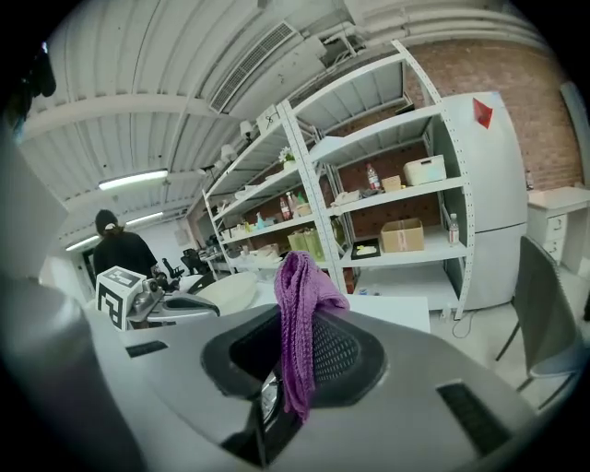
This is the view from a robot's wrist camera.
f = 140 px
1. What's the camera's distance to the cloth at pixel <300, 317> in meters? Answer in a sentence.
The camera is separated from the cloth at pixel <300, 317> by 0.09 m.
2. distance from camera to point <221, 221> in meters? Answer in a sentence.
The estimated depth of point <221, 221> from the camera is 2.38 m.
3. camera to point <196, 289> distance pls
I need it in meters. Answer in a sentence.
Point <196, 289> lies at roughly 1.70 m from the camera.
4. For this photo, is point <285, 218> or point <392, 261> closer to the camera? Answer in a sentence.
From the camera's viewpoint, the closer of point <285, 218> and point <392, 261> is point <392, 261>.
5. Which is more close to camera, point <295, 316> or point <273, 212>? Answer in a sentence.
Looking at point <295, 316> and point <273, 212>, the camera sits closer to point <295, 316>.
6. Please tell me the depth of point <343, 246> as seen from the camera. I need it in meters. Answer in a sentence.
The camera sees point <343, 246> at a depth of 1.42 m.
